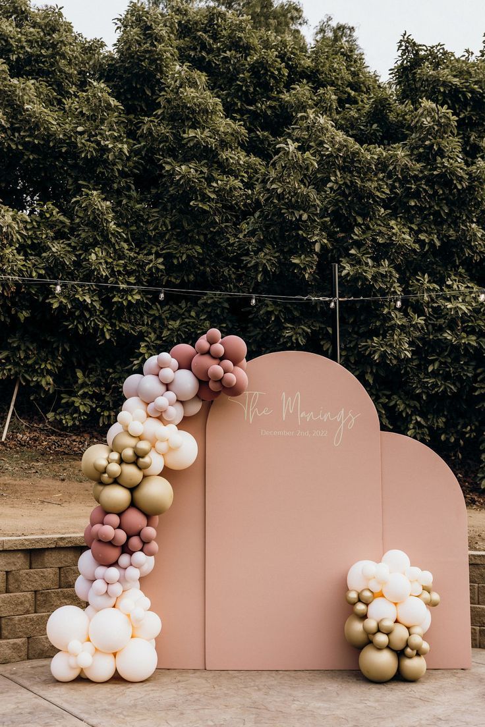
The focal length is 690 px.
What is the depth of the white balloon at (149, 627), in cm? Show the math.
Edge pixels: (148, 610), (148, 641)
Physical size ≈ 19.5 cm
Apparent size = 641 − 610 = 31 px
Depth = focal length × physical size / apparent size = 690 × 19.5 / 31 = 434.0 cm
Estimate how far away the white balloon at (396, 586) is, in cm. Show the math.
Edge pixels: (396, 573), (396, 604)
Physical size ≈ 19.7 cm
Apparent size = 604 − 573 = 31 px
Depth = focal length × physical size / apparent size = 690 × 19.7 / 31 = 438.5 cm
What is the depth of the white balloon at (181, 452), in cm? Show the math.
Edge pixels: (180, 430), (180, 471)
Physical size ≈ 27.3 cm
Apparent size = 471 − 430 = 41 px
Depth = focal length × physical size / apparent size = 690 × 27.3 / 41 = 459.4 cm
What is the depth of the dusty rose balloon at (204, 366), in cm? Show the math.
Edge pixels: (209, 354), (195, 376)
Physical size ≈ 17.5 cm
Apparent size = √((209 − 195)² + (376 − 354)²) = 26 px
Depth = focal length × physical size / apparent size = 690 × 17.5 / 26 = 464.4 cm
